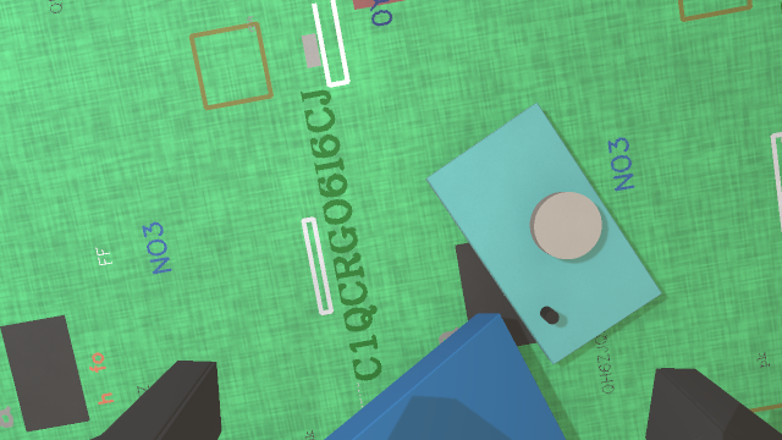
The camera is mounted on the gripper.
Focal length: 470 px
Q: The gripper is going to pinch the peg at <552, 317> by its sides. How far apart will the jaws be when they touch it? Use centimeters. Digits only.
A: 0.6
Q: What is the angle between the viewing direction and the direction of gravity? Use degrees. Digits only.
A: 5
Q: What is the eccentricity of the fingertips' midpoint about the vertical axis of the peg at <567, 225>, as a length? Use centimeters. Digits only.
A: 7.0
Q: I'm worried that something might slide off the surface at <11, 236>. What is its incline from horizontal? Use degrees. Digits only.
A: 0
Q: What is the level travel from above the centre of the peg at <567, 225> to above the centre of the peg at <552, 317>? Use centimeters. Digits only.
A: 3.9
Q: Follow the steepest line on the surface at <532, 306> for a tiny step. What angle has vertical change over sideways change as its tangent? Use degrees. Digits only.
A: 0
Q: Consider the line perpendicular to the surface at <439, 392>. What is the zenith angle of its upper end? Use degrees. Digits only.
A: 32
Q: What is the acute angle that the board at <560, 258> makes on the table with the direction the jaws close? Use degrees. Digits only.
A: 55
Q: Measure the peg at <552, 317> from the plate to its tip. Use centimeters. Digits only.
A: 0.7
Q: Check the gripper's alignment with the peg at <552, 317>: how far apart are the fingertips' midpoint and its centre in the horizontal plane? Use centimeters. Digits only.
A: 5.8
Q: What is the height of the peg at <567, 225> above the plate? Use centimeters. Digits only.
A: 0.6
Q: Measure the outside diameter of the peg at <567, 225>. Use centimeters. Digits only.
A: 2.8
